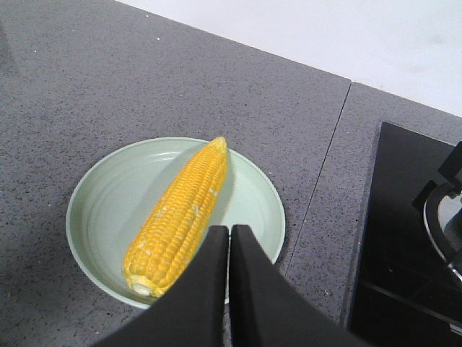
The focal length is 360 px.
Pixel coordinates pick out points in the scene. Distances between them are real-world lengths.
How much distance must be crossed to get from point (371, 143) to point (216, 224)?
0.261 m

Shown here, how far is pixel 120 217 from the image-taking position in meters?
0.330

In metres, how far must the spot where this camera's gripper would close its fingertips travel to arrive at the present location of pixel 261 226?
0.223

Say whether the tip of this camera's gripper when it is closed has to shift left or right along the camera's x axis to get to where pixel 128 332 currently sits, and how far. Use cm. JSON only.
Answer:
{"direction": "left", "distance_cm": 1.7}

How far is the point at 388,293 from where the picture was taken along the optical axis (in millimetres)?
319

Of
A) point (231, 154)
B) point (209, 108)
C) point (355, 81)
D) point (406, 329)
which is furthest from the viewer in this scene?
point (355, 81)

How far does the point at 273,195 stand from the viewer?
353mm

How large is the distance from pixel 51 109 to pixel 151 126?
119 mm

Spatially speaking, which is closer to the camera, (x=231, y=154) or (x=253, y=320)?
(x=253, y=320)

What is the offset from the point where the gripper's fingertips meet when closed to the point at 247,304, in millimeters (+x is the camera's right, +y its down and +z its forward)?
(3, -1, -47)

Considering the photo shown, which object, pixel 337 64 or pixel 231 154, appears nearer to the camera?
pixel 231 154

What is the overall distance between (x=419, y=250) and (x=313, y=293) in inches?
5.03

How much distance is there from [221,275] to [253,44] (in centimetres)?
60.2

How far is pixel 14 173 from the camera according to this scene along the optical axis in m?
0.354

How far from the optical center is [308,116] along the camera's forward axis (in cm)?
50.8

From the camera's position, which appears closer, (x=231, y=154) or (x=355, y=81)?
(x=231, y=154)

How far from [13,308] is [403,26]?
1.900ft

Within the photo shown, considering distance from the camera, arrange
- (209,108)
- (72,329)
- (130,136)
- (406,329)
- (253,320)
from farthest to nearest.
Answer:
(209,108), (130,136), (406,329), (72,329), (253,320)

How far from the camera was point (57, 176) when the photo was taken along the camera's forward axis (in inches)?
14.15

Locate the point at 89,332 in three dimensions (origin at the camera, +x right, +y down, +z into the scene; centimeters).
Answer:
(-10.2, 12.4, 26.2)

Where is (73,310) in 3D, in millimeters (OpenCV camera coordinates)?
(-118, 112, 271)

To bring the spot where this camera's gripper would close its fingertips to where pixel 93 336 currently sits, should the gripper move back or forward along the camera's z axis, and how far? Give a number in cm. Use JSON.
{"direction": "forward", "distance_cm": 14.1}

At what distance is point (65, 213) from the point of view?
1.083 feet

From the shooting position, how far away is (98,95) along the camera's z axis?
1.529ft

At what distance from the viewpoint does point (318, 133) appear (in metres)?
0.483

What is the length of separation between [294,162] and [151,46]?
0.316 meters

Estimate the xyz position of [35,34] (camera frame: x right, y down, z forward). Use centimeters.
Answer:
(-29.7, -19.3, 55.1)
